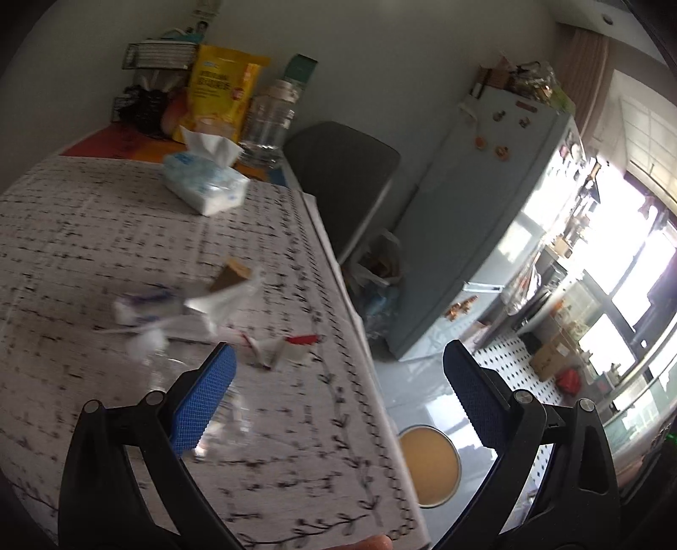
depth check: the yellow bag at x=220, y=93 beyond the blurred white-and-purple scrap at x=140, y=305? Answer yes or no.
yes
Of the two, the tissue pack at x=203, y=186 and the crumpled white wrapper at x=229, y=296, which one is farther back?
the tissue pack
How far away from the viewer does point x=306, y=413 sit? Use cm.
20.0 cm
